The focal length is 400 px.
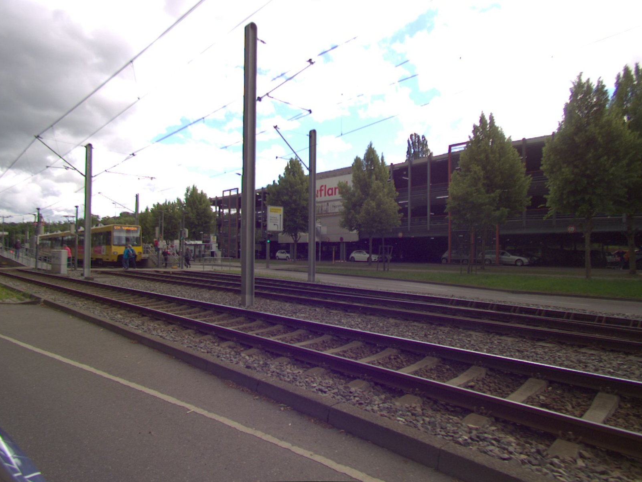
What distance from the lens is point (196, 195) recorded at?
196 feet

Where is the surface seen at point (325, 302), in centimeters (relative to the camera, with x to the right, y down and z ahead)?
(10, 158, 1063)

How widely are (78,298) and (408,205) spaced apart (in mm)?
36686

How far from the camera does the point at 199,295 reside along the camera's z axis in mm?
12498

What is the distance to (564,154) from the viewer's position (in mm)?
20566

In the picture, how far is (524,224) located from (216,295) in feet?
103

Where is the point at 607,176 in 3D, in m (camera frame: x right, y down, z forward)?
(13.51, -2.98, 19.01)

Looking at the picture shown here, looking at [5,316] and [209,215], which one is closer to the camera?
[5,316]

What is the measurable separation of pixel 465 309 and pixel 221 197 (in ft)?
217

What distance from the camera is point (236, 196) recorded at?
68200 mm

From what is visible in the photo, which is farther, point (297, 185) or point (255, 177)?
point (297, 185)

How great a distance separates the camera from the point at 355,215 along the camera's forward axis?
115 feet

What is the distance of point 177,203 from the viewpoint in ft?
226

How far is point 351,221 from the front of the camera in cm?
3711

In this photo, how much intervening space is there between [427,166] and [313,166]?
91.1 ft

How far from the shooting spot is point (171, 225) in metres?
67.2

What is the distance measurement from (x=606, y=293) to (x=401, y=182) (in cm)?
3856

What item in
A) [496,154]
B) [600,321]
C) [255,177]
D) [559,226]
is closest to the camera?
[600,321]

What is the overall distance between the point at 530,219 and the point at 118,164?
108ft

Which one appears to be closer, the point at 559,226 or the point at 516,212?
the point at 516,212

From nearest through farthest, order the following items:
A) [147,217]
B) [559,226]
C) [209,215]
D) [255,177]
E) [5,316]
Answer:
[5,316] < [255,177] < [559,226] < [209,215] < [147,217]

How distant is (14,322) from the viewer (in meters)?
7.80

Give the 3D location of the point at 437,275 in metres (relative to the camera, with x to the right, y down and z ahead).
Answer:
(7.31, 2.12, 25.20)
